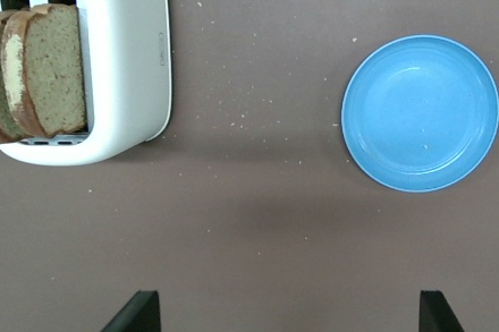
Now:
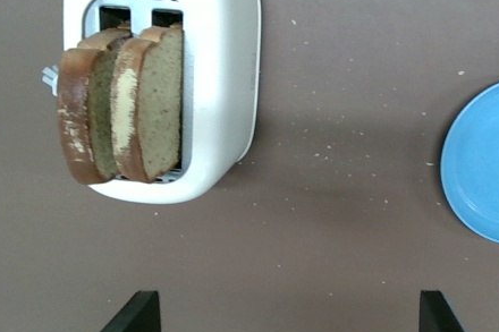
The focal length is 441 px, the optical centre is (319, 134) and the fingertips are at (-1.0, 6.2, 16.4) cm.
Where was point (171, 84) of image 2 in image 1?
[66, 53]
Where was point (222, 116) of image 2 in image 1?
[122, 81]
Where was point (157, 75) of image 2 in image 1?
[47, 42]
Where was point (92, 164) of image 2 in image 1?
out of view
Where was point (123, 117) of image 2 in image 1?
[13, 76]
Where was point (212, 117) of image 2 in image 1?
[112, 82]
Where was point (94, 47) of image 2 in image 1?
out of view
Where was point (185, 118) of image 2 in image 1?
[87, 85]
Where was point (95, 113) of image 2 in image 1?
out of view
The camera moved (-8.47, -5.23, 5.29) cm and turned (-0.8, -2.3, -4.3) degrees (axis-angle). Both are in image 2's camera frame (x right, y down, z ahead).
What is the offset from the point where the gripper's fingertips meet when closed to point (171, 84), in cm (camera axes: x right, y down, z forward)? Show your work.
Match in image 1: (66, 53)
Lens distortion: small
With the camera's turn undone = (66, 53) rotated by (0.8, 2.3, 4.3) degrees = (95, 31)
Disparity in x = 95 − 171 = -76 px
Pixels from centre = 95 − 319 = -224 px
Depth = (focal length × move right − pixels from centre × move ahead) / disparity = (441 × (-8.47) − (-224) × 5.29) / (-76) = (-3735.27 − (-1184.96)) / (-76) = -2550.31 / (-76) = 33.6 cm
Right of the camera = (x − centre x) × depth / focal length = (171 − 319) × 33.6 / 441 = -11.3 cm
Down from the camera = (y − centre y) × depth / focal length = (84 − 134) × 33.6 / 441 = -3.8 cm
Offset = (right, down, depth) − fingertips = (-11.3, -3.8, 33.6) − (-1.0, 6.2, 16.4) = (-10.3, -10.0, 17.2) cm
Would the fingertips close on that exact spot? no
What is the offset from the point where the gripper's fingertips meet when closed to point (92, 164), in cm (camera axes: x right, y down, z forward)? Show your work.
Match in image 1: out of view, so can't triangulate
Depth ≈ 29.5 cm
Right of the camera = (x − centre x) × depth / focal length = (92 − 319) × 29.5 / 441 = -15.2 cm
Down from the camera = (y − centre y) × depth / focal length = (164 − 134) × 29.5 / 441 = 2.0 cm
Offset = (right, down, depth) − fingertips = (-15.2, 2.0, 29.5) − (-1.0, 6.2, 16.4) = (-14.2, -4.2, 13.1) cm
Would the fingertips close on that exact spot? no
